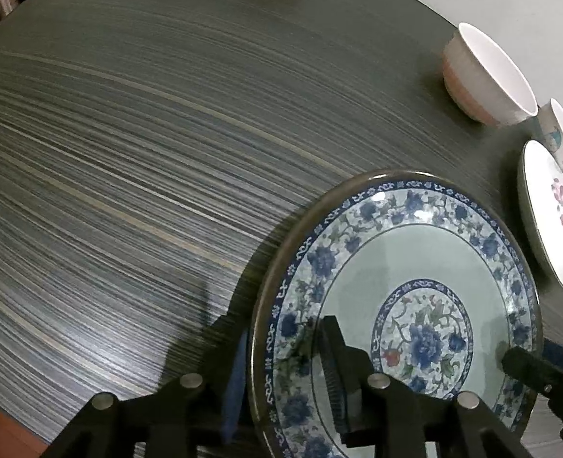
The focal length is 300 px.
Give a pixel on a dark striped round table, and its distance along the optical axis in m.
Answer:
(97, 152), 0.147 m

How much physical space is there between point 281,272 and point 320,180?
0.079m

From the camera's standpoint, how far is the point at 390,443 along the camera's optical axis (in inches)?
1.98

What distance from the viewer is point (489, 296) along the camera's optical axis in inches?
6.59

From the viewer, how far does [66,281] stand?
4.80 inches

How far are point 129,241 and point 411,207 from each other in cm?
15.4

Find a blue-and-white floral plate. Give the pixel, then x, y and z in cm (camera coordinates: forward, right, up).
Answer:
(406,278), at (15.5, 7.0, -2.7)

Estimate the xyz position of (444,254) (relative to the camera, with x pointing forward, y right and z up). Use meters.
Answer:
(0.165, 0.101, -0.015)

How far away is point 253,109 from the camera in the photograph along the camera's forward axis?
0.184 meters

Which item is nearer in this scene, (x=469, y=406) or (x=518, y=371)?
(x=469, y=406)

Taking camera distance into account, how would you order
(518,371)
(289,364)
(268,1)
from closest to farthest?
(289,364) < (518,371) < (268,1)

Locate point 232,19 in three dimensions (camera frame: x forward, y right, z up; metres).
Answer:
(0.207, -0.042, 0.178)

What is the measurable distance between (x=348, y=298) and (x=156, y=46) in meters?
0.215

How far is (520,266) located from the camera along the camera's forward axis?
165 millimetres

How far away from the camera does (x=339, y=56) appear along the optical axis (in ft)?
0.734

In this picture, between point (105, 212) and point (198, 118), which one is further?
point (198, 118)

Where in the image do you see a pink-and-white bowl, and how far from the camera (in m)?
(486, 72), 0.181 m

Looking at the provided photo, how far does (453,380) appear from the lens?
0.146 meters

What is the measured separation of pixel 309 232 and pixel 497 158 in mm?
265

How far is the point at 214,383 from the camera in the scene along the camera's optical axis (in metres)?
0.075
